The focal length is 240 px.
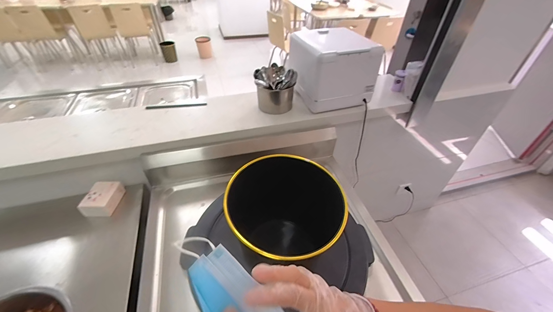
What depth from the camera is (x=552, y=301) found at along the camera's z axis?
51.46 inches

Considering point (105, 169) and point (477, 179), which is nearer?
point (105, 169)

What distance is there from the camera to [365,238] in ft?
2.338

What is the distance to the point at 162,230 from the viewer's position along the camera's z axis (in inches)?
28.15

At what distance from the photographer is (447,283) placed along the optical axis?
1388 millimetres

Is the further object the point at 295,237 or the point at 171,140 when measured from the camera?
the point at 171,140

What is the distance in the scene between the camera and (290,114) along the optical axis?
0.901 meters

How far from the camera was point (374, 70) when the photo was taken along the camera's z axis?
873mm

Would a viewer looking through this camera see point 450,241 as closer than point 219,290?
No

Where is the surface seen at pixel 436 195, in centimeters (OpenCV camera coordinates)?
(118.9, 29.1, 181.7)

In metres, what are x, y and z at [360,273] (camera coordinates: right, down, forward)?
(0.211, 0.295, 0.614)

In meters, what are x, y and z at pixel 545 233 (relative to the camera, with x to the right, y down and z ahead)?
(1.818, 0.522, 1.648)

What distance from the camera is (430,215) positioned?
1717mm

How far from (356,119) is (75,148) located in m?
0.967

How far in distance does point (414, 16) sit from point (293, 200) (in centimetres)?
143.8

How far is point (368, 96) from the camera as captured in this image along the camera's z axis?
3.048 feet

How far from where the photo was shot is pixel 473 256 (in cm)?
150.4

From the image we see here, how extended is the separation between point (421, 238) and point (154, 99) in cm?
183.9

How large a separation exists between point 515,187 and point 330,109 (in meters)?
2.030

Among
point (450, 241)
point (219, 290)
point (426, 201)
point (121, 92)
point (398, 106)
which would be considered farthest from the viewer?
point (426, 201)

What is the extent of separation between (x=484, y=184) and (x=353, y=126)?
1.694m

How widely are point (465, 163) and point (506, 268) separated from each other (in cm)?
89.6

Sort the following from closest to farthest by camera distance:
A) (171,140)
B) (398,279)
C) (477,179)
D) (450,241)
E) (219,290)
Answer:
1. (219,290)
2. (398,279)
3. (171,140)
4. (450,241)
5. (477,179)
